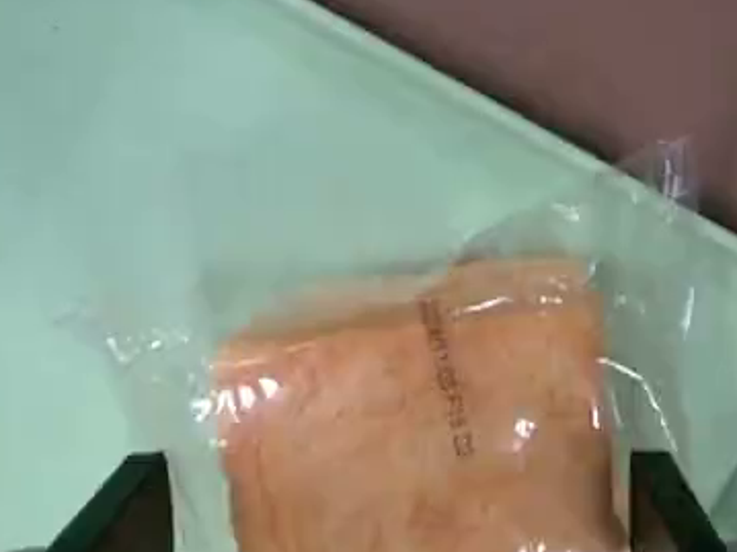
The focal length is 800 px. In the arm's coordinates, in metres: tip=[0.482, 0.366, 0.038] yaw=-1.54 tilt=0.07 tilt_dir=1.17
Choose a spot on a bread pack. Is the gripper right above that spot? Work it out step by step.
Bread pack: pixel (428, 452)
Spot straight below the gripper: (406, 458)
Offset right in the picture: about 0.005 m
Offset up in the picture: about 0.005 m
Picture right, in the arm's axes = (cos(yaw), sin(yaw)) = (cos(-1.54), sin(-1.54)) = (0.031, -1.000)
Picture up, in the arm's axes = (-sin(yaw), cos(yaw)) = (1.000, 0.031)
Move = offset right * picture right + offset up * picture up = 0.005 * (0.031, -1.000) + 0.005 * (1.000, 0.031) = (0.005, -0.005) m
Target = tip + move = (0.482, 0.366) + (0.005, -0.005) = (0.487, 0.361) m
Length of the move = sqrt(0.005^2 + (-0.005)^2) = 0.007 m
Lined up (within 0.02 m)? 0.007 < 0.02, so yes
